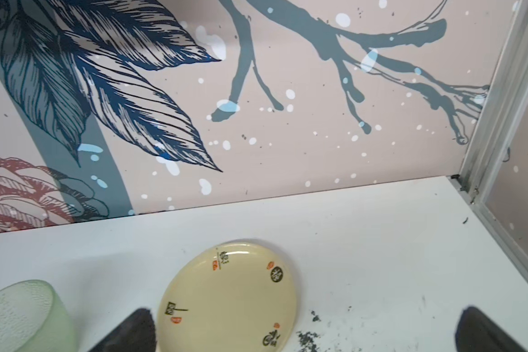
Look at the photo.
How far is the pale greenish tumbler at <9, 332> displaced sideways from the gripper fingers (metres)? 0.280 metres to the left, approximately.
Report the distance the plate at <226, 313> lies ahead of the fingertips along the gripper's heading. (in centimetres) Roughly 16.8 centimetres ahead of the tips.
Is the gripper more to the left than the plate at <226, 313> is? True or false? false
